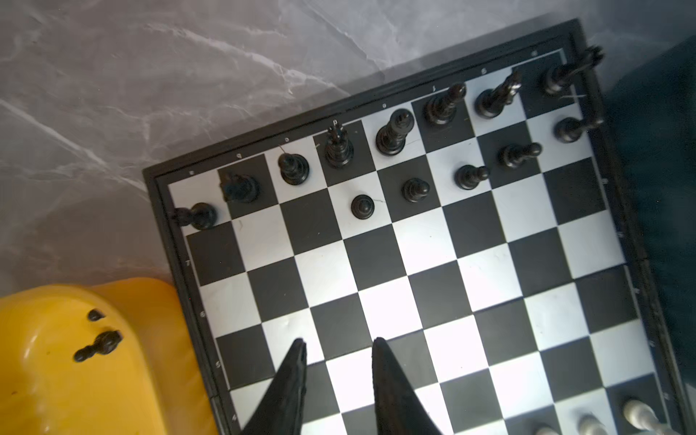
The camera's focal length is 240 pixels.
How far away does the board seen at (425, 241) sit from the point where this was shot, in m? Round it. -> Maybe 0.17 meters.
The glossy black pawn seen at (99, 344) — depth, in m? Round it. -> The glossy black pawn seen at (99, 344) sits about 0.18 meters away.
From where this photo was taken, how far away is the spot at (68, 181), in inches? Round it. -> Roughly 8 inches from the viewpoint.
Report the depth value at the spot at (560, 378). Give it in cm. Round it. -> The depth is 17 centimeters.
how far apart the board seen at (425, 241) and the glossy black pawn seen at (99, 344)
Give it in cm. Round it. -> I get 25 centimeters.
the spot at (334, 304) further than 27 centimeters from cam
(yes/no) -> No
